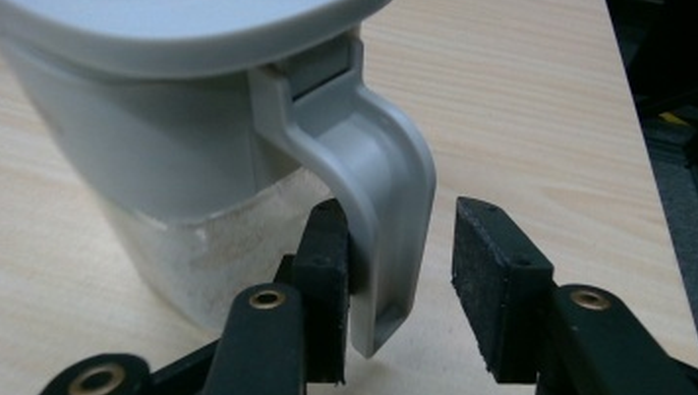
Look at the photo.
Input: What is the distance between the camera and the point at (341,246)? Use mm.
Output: Roughly 79 millimetres.
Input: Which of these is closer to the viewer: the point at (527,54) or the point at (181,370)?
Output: the point at (181,370)
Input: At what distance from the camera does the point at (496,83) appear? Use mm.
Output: Estimated at 261 millimetres.
